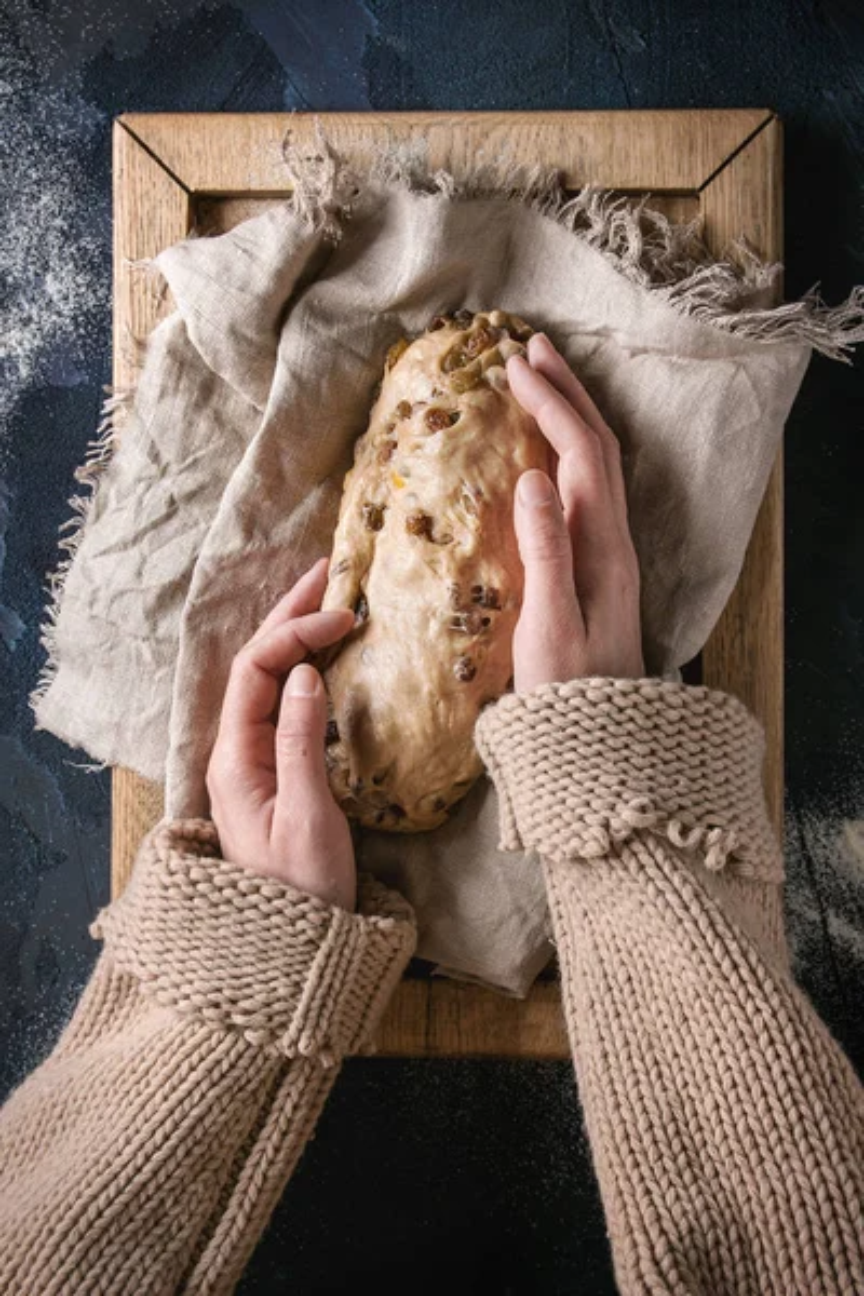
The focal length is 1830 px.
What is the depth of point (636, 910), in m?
0.843
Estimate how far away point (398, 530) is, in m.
0.874
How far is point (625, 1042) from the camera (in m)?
0.848
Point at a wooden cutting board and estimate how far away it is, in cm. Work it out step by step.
Location: (586, 154)
Endpoints: (430, 115), (567, 1055)
Size in pixels = sqrt((567 - 430)^2 + (1055 - 115)^2) = 950 px
Physical size: about 48.5 cm
Depth = focal length * physical size / size in pixels = 1830 * 48.5 / 950 = 93.4 cm
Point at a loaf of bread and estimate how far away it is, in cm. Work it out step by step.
Location: (426, 571)
Endpoints: (392, 830), (465, 312)
Size in pixels = sqrt((465 - 392)^2 + (830 - 312)^2) = 523 px
Physical size: about 25.1 cm
Depth = focal length * physical size / size in pixels = 1830 * 25.1 / 523 = 87.8 cm
